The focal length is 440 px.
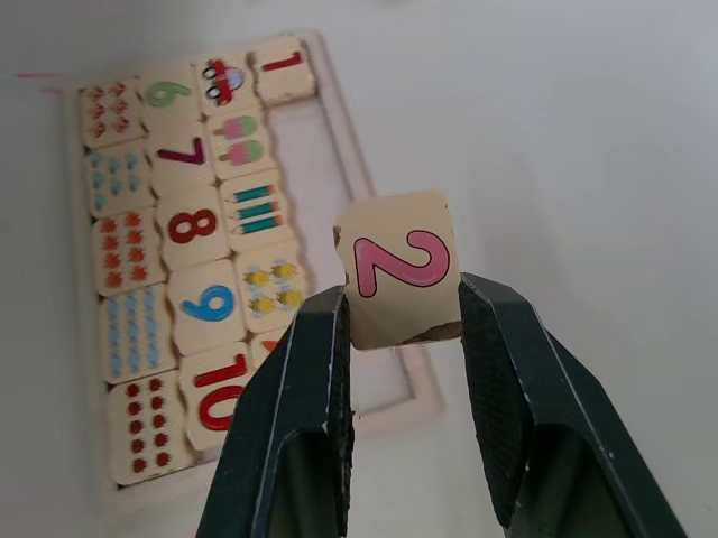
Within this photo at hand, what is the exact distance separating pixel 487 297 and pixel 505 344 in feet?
0.05

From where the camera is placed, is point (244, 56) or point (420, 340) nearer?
point (420, 340)

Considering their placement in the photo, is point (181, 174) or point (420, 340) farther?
point (181, 174)

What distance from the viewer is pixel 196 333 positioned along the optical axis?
0.574ft

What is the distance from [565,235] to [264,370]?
6.56 inches

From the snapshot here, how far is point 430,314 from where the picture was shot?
0.312 ft

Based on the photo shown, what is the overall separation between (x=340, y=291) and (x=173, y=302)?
4.29 inches

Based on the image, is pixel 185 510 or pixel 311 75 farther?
pixel 311 75

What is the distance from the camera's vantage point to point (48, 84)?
0.723 feet

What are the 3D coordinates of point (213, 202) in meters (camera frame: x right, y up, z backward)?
(-0.064, 0.028, -0.194)

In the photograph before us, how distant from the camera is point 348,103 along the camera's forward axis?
0.710ft

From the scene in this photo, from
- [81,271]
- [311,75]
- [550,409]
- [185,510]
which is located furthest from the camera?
[311,75]

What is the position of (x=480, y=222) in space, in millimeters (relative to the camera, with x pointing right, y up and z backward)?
(54, 20, -196)

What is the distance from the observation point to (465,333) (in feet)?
0.31

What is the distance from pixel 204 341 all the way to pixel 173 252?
4.1 centimetres

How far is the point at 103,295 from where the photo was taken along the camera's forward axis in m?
0.18

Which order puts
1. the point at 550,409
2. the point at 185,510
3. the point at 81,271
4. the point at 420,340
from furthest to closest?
the point at 81,271, the point at 185,510, the point at 420,340, the point at 550,409

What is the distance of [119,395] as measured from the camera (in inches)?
6.60

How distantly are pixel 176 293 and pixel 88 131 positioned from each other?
95mm

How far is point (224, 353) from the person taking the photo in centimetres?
17.2

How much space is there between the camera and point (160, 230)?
0.626 ft

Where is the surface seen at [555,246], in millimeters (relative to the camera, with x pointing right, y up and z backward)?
(86, 9, -193)

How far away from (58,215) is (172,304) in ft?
0.24
